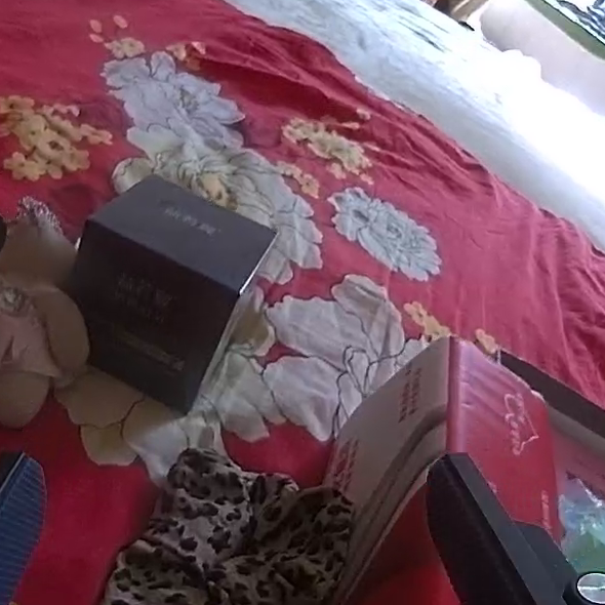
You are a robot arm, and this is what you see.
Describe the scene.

Several items lie on a red fabric decorated with large flowers, including a dark box, a red and white box, a spotted cloth and part of a plush toy. A black gripper part reaches in from the lower right. Bright light falls on a pale surface in the upper right.

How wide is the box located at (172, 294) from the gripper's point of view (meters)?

0.07 m.

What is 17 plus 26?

17 plus 26 is 43.

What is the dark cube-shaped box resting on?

It is resting on a red floral fabric.

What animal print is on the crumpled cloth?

Leopard

